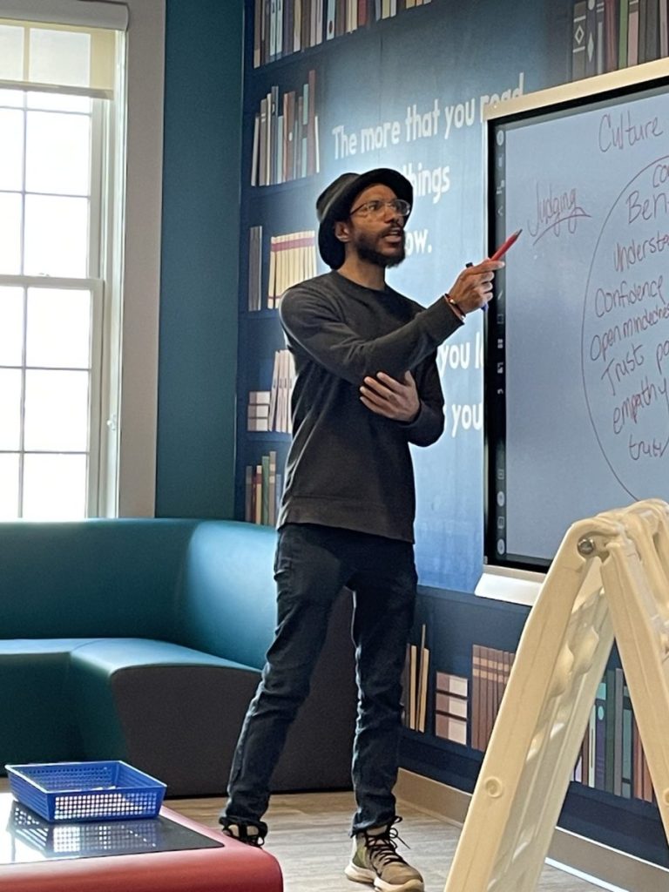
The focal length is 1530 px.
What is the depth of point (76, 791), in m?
2.943
